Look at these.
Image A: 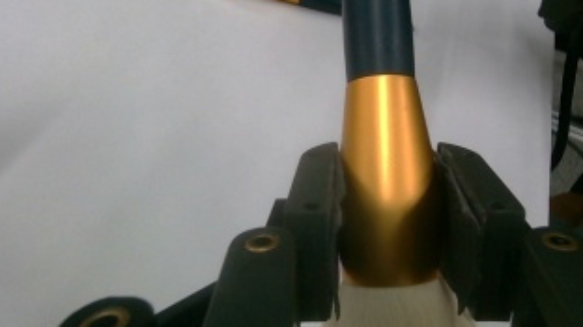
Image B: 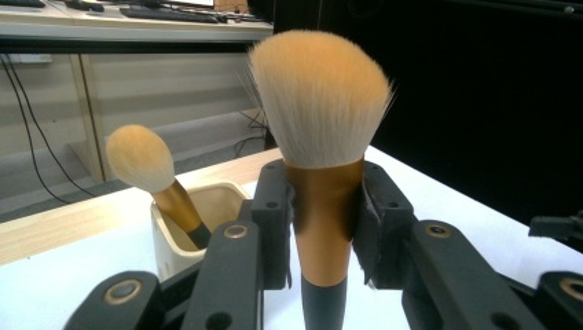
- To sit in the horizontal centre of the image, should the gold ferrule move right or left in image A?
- Left
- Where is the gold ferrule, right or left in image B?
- Left
